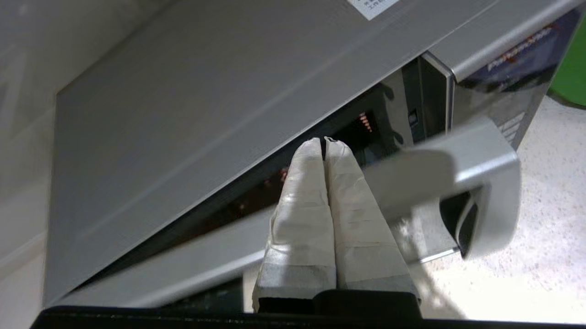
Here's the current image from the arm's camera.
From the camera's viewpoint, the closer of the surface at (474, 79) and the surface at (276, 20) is the surface at (474, 79).
